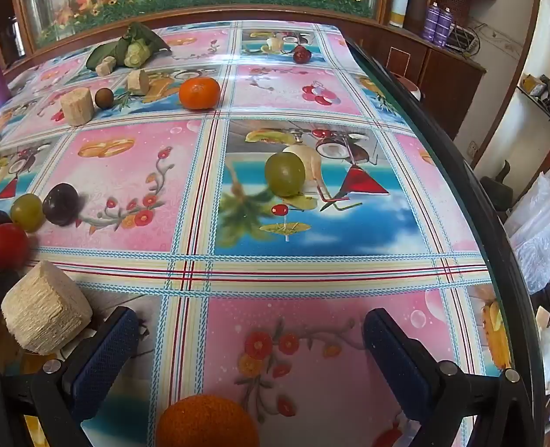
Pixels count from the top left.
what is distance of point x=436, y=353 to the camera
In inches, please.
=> 4.1
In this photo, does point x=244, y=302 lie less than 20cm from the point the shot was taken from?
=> Yes
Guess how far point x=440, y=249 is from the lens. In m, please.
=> 0.142
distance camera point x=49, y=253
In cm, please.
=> 11.7
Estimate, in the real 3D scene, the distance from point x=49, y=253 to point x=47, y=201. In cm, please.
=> 3.2
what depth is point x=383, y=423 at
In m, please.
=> 0.084
